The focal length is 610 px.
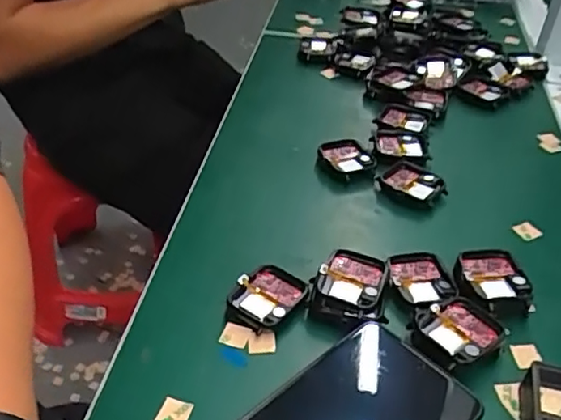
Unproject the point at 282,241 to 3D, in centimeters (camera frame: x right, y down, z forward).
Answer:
(0.2, 2.1, 41.1)

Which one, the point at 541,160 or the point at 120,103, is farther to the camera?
the point at 120,103

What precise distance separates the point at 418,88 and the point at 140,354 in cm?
35.7

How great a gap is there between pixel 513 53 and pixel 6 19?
1.914 ft

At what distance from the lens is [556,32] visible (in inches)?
24.81

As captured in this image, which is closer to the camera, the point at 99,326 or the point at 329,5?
the point at 329,5

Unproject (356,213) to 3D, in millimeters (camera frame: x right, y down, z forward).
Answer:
(55, 2, 440)

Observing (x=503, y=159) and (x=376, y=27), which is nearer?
(x=503, y=159)

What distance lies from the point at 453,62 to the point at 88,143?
1.769ft

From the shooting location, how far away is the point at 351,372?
0.316 m

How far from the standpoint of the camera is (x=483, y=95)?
577 mm

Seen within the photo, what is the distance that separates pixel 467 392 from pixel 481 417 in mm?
14

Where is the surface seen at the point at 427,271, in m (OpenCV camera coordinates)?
(0.093, 0.039, 0.385)

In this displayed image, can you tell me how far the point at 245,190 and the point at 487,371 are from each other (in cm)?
22.7

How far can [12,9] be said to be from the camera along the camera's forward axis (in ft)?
2.355

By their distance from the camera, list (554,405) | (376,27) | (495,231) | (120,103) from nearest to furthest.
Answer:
(554,405) → (495,231) → (376,27) → (120,103)

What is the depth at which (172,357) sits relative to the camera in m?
0.337

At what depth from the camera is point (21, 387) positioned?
261mm

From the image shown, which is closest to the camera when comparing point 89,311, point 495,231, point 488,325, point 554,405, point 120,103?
point 554,405

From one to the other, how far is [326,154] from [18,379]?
11.28 inches

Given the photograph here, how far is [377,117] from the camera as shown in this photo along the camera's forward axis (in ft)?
1.740

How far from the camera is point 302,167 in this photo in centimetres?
48.2

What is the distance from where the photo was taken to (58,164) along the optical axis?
92.8 centimetres
